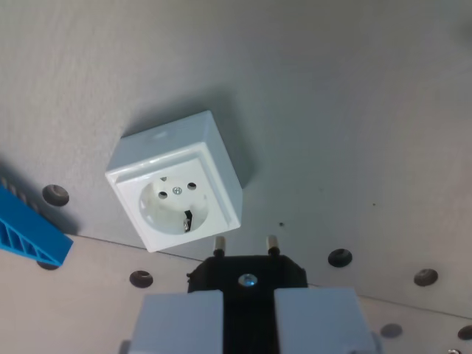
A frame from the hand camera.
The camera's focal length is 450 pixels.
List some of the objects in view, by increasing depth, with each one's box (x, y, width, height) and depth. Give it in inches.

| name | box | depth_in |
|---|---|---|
| white power socket | [105, 111, 138, 141] | 10.5 |
| blue plastic part | [0, 187, 73, 79] | 11.4 |

